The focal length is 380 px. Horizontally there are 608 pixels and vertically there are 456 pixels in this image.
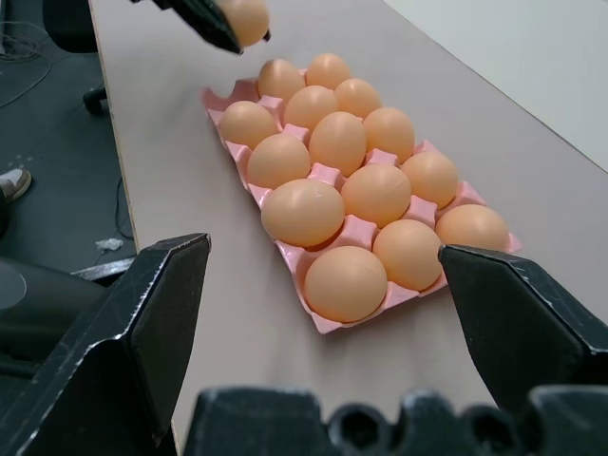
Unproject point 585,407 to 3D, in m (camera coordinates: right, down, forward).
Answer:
(0.039, 0.024, 0.050)

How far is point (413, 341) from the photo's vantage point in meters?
0.209

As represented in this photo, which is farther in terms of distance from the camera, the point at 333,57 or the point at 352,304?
the point at 333,57

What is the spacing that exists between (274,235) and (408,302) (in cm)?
9.2

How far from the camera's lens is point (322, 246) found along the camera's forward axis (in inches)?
8.81

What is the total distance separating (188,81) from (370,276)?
0.295 m

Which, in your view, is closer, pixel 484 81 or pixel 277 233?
pixel 277 233

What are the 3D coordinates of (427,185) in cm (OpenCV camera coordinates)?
(8.1, -2.6, 23.9)

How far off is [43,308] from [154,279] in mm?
373

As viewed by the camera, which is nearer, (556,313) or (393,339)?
(556,313)

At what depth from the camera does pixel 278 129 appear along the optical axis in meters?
0.288

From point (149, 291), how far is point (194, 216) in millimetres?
206

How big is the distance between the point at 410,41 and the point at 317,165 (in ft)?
1.034

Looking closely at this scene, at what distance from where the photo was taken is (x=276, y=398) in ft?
0.158

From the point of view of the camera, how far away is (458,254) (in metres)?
0.093

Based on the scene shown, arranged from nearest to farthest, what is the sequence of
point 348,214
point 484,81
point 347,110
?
point 348,214, point 347,110, point 484,81

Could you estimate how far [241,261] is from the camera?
0.241 m

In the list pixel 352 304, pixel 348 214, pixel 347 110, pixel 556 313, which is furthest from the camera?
pixel 347 110

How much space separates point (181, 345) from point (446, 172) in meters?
0.210

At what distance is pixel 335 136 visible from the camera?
0.835ft

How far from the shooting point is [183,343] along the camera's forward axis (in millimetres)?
79

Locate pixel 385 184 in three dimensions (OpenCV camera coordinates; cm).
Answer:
(5.2, -2.5, 22.5)

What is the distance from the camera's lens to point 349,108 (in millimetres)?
291
